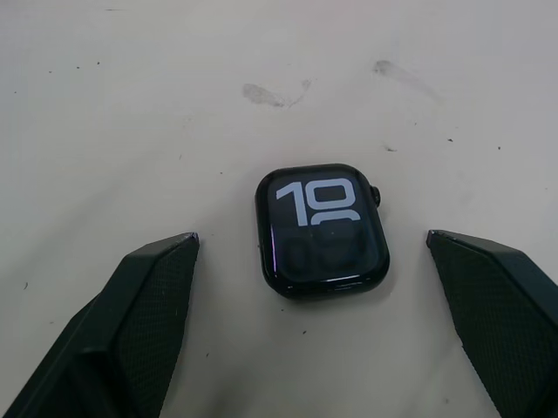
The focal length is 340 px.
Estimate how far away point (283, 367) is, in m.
0.09
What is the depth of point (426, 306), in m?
0.09
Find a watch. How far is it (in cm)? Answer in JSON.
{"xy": [320, 232], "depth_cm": 9.2}
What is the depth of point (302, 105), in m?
0.13
